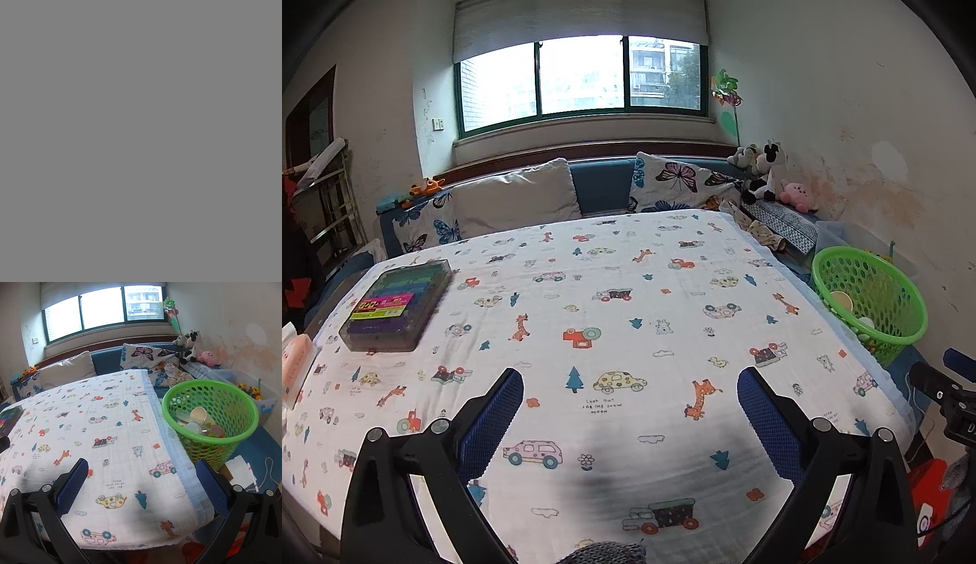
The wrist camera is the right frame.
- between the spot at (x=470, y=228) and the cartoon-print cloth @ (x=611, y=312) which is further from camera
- The spot at (x=470, y=228)
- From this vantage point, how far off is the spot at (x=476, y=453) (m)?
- 0.064 m
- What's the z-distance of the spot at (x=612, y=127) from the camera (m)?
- 1.683 m
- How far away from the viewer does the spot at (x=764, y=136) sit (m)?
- 1.262 m
